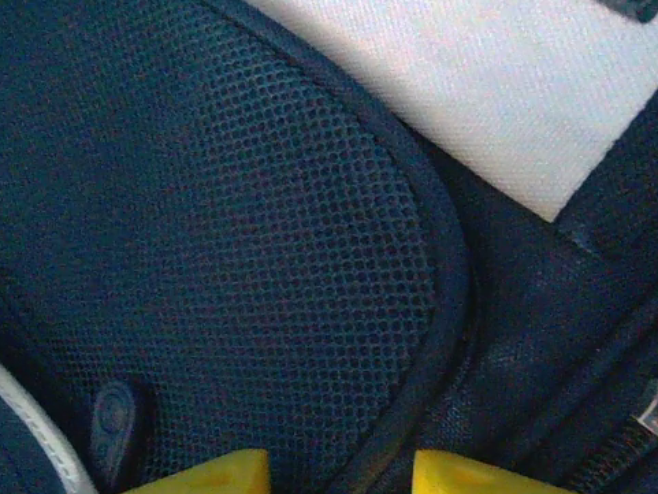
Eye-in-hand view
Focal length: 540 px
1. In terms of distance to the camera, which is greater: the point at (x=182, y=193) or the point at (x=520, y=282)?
point at (x=182, y=193)
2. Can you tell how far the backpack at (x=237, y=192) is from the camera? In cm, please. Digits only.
9.7
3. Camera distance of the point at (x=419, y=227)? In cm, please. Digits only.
8.3
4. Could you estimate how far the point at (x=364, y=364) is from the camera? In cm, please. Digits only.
8.3
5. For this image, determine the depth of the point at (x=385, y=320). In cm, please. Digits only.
8.3
